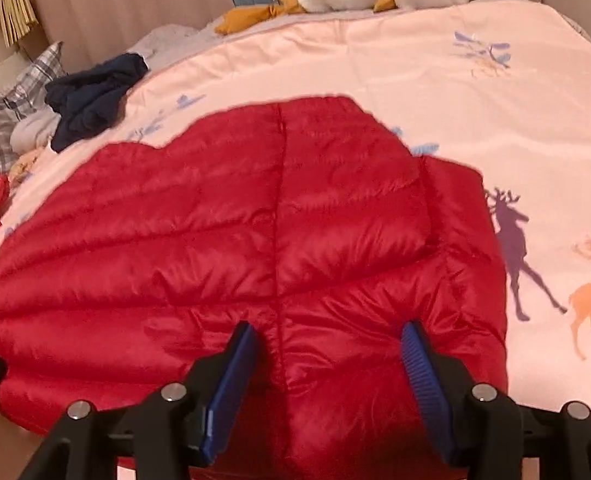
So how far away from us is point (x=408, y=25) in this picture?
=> about 544 millimeters
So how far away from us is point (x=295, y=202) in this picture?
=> about 152 millimeters
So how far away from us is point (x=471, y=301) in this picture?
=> about 116 millimeters
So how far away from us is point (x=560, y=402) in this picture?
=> about 105 millimeters
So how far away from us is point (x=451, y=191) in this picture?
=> about 155 millimeters
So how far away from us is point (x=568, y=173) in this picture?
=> about 198 millimeters
